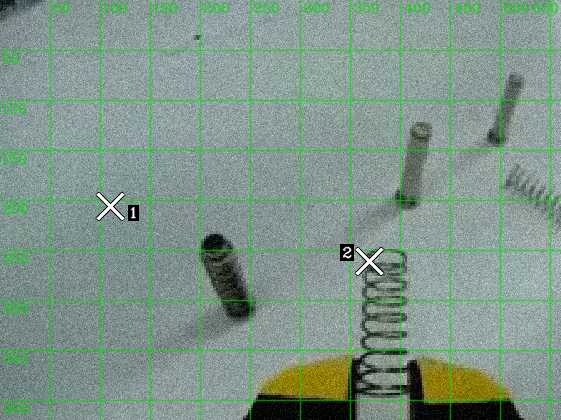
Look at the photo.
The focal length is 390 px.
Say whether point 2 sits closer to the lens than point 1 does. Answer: yep
